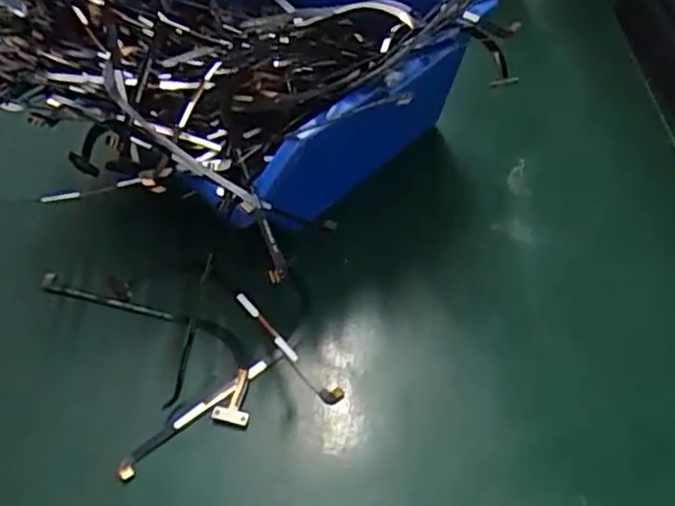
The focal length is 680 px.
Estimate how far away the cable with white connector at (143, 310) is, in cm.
22.1
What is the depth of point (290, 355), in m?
0.217
